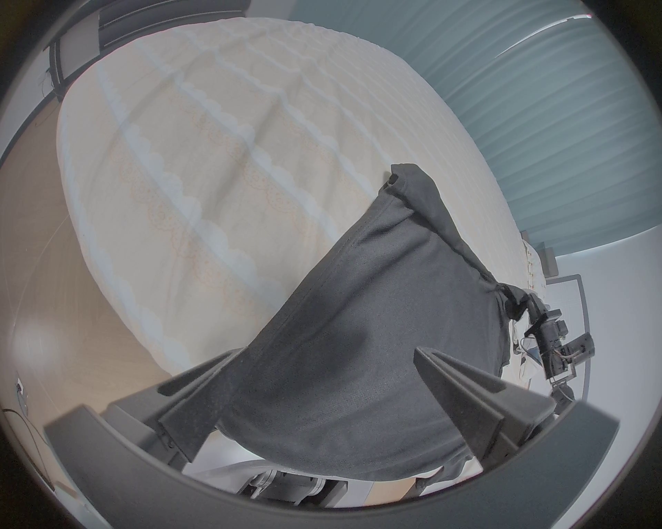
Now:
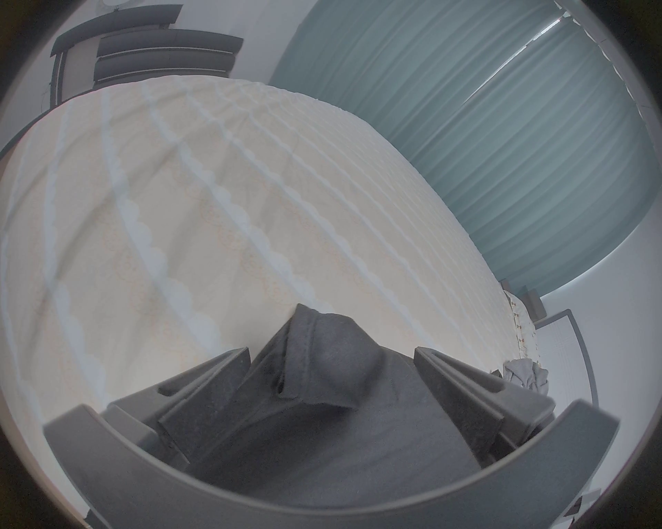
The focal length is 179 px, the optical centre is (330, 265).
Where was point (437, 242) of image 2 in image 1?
[468, 174]
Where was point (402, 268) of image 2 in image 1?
[447, 182]
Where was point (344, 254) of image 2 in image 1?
[415, 162]
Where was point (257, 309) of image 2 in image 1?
[385, 179]
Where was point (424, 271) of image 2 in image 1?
[460, 189]
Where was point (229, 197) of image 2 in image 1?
[351, 116]
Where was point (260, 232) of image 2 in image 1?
[374, 140]
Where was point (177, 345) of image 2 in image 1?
[354, 188]
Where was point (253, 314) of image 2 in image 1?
[383, 181]
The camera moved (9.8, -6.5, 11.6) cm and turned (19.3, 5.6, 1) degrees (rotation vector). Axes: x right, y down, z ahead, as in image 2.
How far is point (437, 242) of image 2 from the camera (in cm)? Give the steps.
Match in image 1: (468, 174)
Lens distortion: too large to triangulate
Estimated depth ≈ 42.2 cm
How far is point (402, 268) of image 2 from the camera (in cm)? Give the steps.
Match in image 1: (447, 182)
Lens distortion: too large to triangulate
Estimated depth ≈ 25.7 cm
